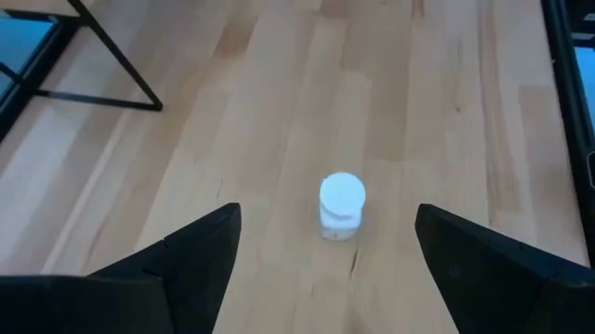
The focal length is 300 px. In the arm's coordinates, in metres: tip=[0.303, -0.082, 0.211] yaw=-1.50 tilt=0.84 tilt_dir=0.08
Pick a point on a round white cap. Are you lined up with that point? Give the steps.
Round white cap: pixel (341, 188)
Spot straight below the gripper: (314, 290)
Error right in the picture ≈ 0.023 m
Error up in the picture ≈ 0.073 m
Picture right, in the arm's axes = (cos(yaw), sin(yaw)) = (cos(-1.50), sin(-1.50)) = (0.071, -0.997)
Picture up, in the arm's axes = (-sin(yaw), cos(yaw)) = (0.997, 0.071)
Move = error right × picture right + error up × picture up = 0.023 × (0.071, -0.997) + 0.073 × (0.997, 0.071) = (0.074, -0.018) m
New position = tip + move = (0.303, -0.082) + (0.074, -0.018) = (0.377, -0.100) m
Length of the move = √(0.074² + (-0.018)²) = 0.076 m
Lined up (within 0.02 m)? 0.076 ≥ 0.02, so no
